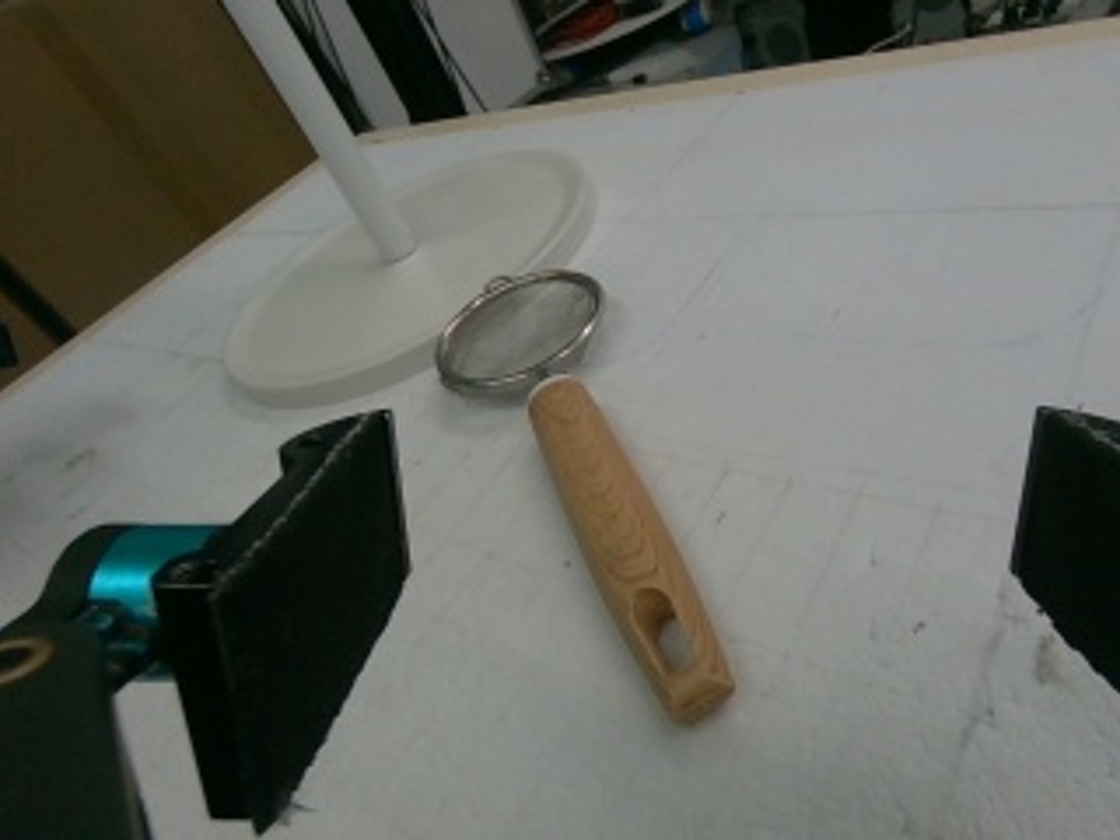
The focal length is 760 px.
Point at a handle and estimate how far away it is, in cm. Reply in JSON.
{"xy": [628, 544], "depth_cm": 18.8}
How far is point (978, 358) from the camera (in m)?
0.214
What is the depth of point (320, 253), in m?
0.454
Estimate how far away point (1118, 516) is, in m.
0.079
